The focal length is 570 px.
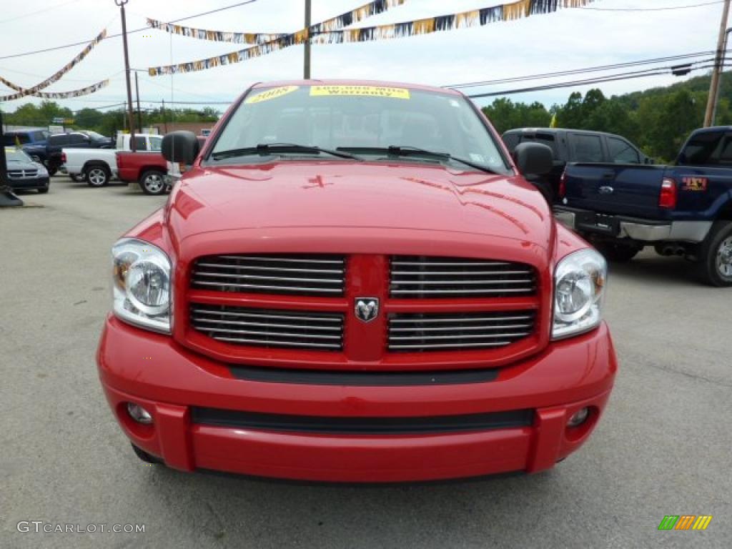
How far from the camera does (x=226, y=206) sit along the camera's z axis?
6.77 ft

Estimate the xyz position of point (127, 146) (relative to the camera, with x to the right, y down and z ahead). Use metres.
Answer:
(-8.71, -4.69, 20.81)

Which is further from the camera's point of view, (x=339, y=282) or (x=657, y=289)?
(x=657, y=289)

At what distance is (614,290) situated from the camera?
6.51 m

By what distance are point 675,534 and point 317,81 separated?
10.2 feet

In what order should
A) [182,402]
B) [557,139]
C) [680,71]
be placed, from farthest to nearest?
[680,71] → [557,139] → [182,402]

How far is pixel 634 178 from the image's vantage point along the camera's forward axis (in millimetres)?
6629

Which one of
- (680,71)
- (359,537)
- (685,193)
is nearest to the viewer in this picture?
(359,537)

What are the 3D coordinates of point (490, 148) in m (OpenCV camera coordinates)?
(0.71, -0.72, 3.23)

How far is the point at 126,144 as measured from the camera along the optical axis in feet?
68.2

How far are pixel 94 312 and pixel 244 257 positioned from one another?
3.80 meters

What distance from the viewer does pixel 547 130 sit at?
452 inches

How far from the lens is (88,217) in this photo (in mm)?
11969

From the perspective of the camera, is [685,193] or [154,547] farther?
[685,193]

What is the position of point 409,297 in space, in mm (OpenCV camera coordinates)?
(143, 74, 1884)

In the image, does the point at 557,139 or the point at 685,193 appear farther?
the point at 557,139

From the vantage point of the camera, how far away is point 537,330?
1959mm

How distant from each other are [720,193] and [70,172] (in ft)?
65.7

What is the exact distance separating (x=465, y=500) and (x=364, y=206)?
1.34m

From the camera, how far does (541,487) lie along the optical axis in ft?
8.34

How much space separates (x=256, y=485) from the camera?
248cm

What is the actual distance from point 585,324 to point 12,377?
3.43 metres

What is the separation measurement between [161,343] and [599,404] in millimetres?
1545
